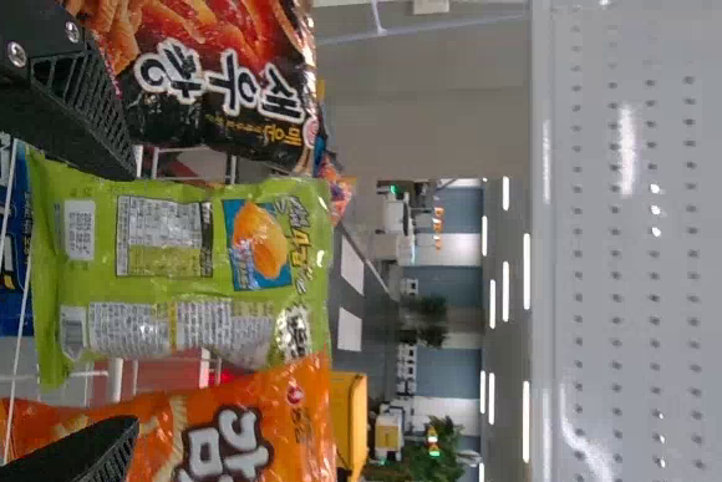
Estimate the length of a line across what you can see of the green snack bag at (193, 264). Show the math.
Real size: about 21.5 cm
Opposite edges: (33, 269), (329, 261)
Size in the image = sqrt((329 - 33)^2 + (269 - 261)^2) = 296 px
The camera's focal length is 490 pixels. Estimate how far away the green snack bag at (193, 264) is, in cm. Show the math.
Distance from the camera = focal length * real size / size in the image = 490 * 21.5 / 296 = 35.6 cm
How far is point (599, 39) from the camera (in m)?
0.364
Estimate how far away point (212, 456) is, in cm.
33.3
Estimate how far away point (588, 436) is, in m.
0.336
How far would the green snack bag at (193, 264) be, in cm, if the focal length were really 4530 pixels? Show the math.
Distance from the camera = focal length * real size / size in the image = 4530 * 21.5 / 296 = 329.0 cm
